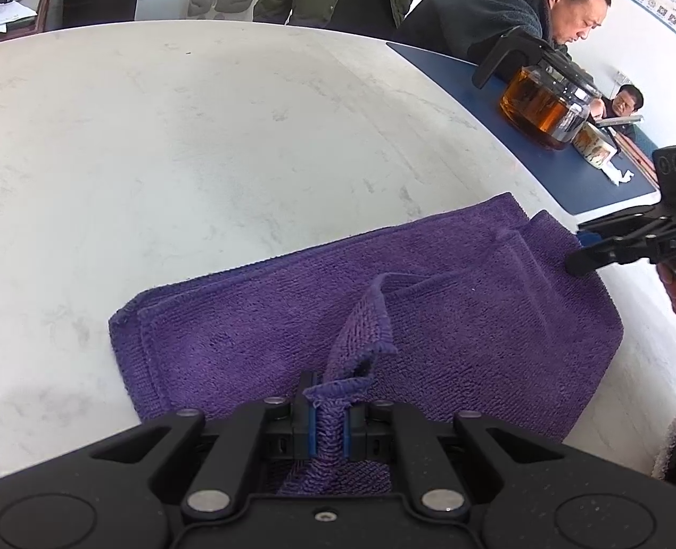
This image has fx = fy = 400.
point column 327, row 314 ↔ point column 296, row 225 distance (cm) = 6
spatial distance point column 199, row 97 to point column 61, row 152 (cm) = 12
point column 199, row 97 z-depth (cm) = 27
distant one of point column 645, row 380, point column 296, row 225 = point column 645, row 380
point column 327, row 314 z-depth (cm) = 19
